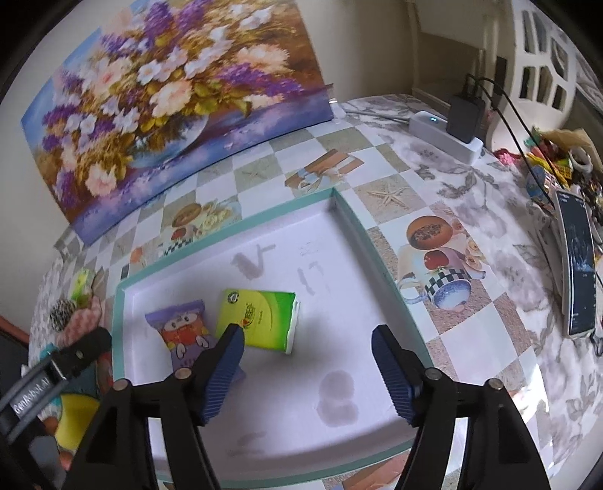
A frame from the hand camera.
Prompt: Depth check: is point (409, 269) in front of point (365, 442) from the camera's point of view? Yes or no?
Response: no

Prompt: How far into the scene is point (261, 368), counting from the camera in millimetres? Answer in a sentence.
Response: In this image, the depth of point (261, 368) is roughly 178 millimeters.

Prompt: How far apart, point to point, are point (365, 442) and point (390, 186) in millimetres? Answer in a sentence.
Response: The segment joining point (365, 442) and point (390, 186) has a length of 260 millimeters.

